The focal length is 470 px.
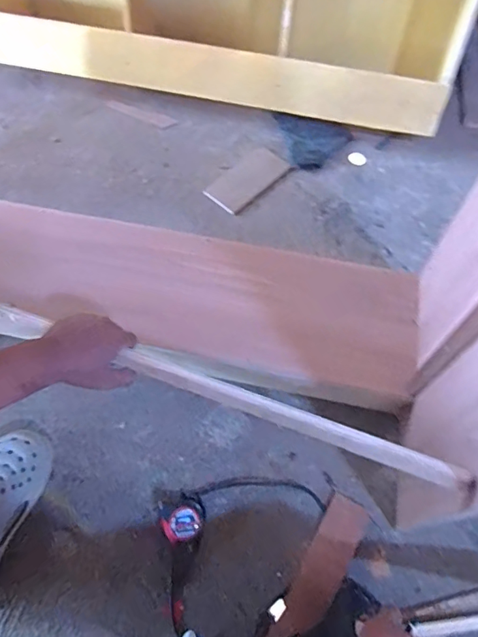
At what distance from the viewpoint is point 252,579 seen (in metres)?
0.76

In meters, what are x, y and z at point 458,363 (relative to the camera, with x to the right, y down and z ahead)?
(0.297, 0.061, 0.638)

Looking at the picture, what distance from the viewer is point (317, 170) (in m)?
1.17

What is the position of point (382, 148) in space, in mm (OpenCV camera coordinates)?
(373, -440, 1217)

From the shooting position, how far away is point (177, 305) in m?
0.92

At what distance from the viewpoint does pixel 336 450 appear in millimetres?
863

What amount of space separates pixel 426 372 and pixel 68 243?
72.5cm

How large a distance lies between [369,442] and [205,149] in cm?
90.7

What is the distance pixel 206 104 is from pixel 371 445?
3.379ft

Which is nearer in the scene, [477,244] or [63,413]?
[477,244]

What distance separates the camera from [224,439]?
870 mm

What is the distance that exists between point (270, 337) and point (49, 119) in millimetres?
885

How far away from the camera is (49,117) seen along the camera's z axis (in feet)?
4.13

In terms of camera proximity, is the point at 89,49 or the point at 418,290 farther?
the point at 89,49

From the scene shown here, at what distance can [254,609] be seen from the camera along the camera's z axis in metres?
0.74

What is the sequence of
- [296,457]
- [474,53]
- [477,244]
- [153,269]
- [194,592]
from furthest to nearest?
[474,53] > [153,269] > [296,457] > [194,592] > [477,244]

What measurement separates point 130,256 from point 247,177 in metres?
0.40

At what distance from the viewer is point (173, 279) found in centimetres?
93.4

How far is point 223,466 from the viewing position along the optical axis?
2.776ft

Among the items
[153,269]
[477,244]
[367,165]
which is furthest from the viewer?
[367,165]

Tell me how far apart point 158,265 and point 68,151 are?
0.50m

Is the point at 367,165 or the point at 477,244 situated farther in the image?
the point at 367,165

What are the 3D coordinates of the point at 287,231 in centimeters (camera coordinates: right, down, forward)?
(11.3, -20.3, 109.2)
